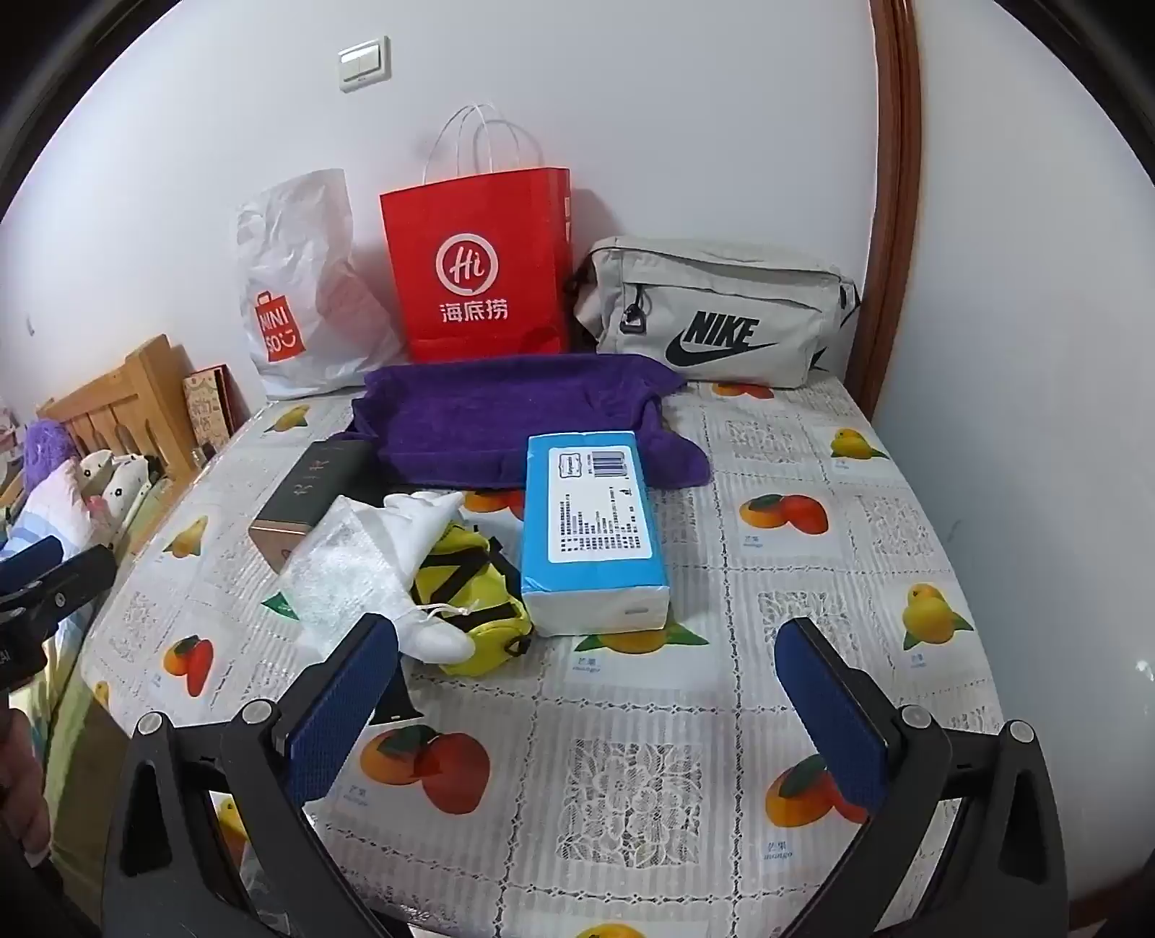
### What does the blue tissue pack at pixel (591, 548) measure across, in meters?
0.09

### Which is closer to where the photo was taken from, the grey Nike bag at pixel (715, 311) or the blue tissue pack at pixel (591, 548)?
blue tissue pack

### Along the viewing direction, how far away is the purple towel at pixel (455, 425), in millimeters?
484

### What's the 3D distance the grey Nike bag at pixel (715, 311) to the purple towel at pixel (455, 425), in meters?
0.34

